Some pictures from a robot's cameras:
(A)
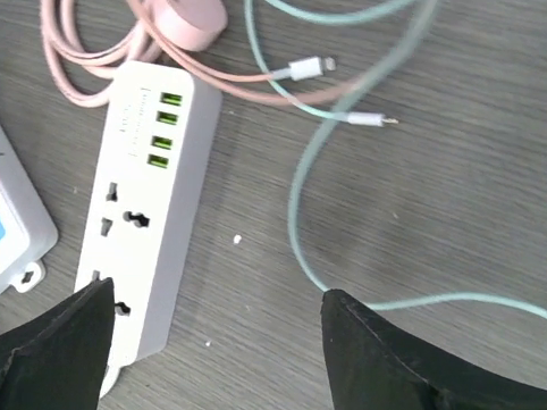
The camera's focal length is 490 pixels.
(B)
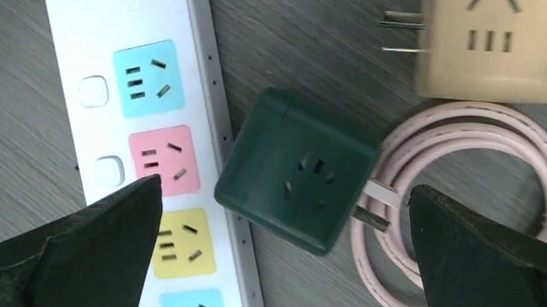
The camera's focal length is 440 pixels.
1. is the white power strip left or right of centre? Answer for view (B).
Left
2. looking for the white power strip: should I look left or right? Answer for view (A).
Left
